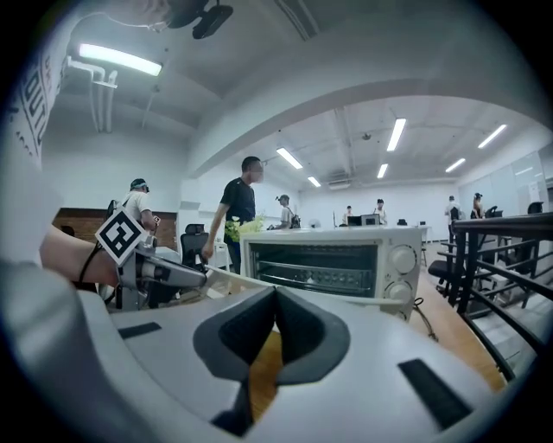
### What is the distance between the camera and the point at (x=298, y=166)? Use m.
Roughly 3.74 m.

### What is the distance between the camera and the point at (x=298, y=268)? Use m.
Roughly 0.31 m.

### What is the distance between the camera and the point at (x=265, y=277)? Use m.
Roughly 0.37 m.

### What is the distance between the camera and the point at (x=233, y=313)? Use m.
Roughly 0.06 m.

